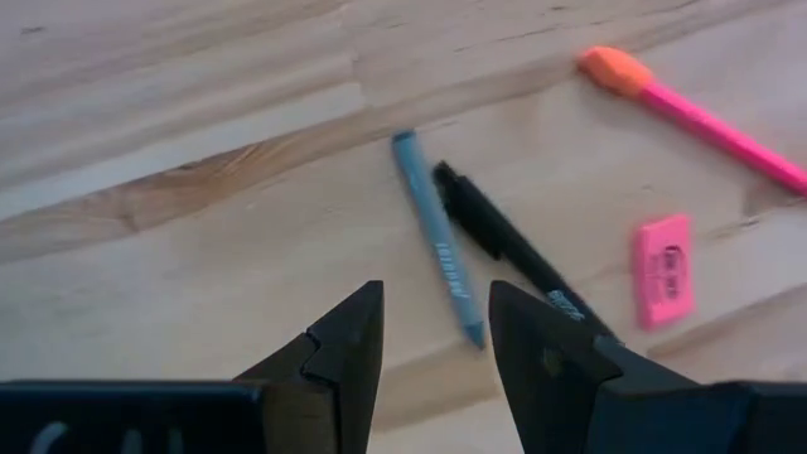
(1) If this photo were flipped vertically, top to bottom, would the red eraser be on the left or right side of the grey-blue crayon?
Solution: right
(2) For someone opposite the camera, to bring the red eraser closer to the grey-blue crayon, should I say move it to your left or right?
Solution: right
